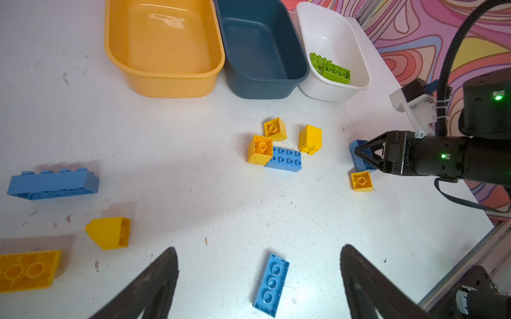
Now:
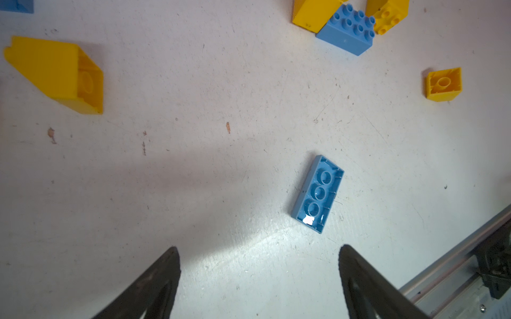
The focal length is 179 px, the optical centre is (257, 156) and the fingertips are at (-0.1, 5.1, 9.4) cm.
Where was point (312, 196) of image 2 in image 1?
[268, 286]
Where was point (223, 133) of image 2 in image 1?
[202, 246]
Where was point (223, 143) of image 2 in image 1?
[202, 253]
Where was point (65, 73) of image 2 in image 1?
[114, 234]
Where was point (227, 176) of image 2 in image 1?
[205, 278]
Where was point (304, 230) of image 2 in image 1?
[263, 316]
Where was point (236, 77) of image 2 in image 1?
[211, 205]
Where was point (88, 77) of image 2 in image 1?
[124, 229]
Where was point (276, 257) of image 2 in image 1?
out of view
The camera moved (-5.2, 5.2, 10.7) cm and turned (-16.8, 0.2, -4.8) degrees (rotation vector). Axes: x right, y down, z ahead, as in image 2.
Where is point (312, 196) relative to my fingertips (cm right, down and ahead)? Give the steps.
Match in image 1: (268, 286)
Lens distortion: small
Corrected for the turn = (268, 286) rotated by (16.8, -0.2, 4.8) degrees = (258, 219)
Disparity in x = 258 - 312 = -54 px
Pixels from centre = 258 - 257 = 1 px
Depth = (focal length · move right - pixels from centre · move ahead) / disparity = (179 · (-5.2) - 1 · 10.7) / (-54) = (-930.8 - 10.7) / (-54) = -941.5 / (-54) = 17.4 cm
Right of the camera ≈ 5.4 cm
Down from the camera ≈ 3.6 cm
From the fingertips = (right, down, depth) - fingertips = (5.4, 3.6, 17.4) - (-0.1, 5.1, 9.4) = (5.5, -1.5, 8.0) cm
If I closed now, would that point be between the fingertips? no
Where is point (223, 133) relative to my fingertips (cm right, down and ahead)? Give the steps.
Match in image 1: (202, 246)
Lens distortion: small, but non-square pixels can throw off triangulation
Estimated depth ≈ 16.0 cm
Right of the camera ≈ -3.0 cm
Down from the camera ≈ -1.9 cm
From the fingertips = (right, down, depth) - fingertips = (-3.0, -1.9, 16.0) - (-0.1, 5.1, 9.4) = (-2.9, -7.0, 6.6) cm
If I closed now, would that point be between the fingertips? no
